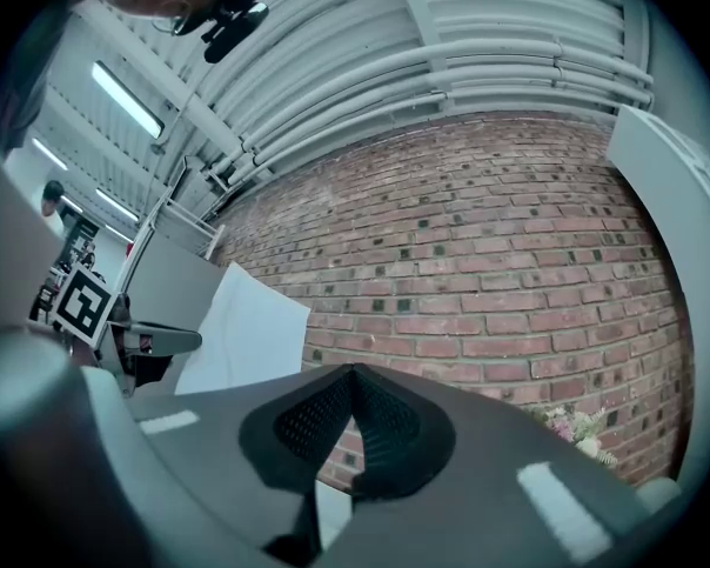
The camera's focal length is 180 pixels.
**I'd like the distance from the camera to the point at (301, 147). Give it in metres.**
1.081m

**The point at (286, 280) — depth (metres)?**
0.770m

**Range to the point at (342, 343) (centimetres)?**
53.6cm

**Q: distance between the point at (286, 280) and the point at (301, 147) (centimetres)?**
104.6cm

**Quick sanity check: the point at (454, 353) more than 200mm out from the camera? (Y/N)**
Y

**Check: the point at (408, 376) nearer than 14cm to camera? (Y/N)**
Y

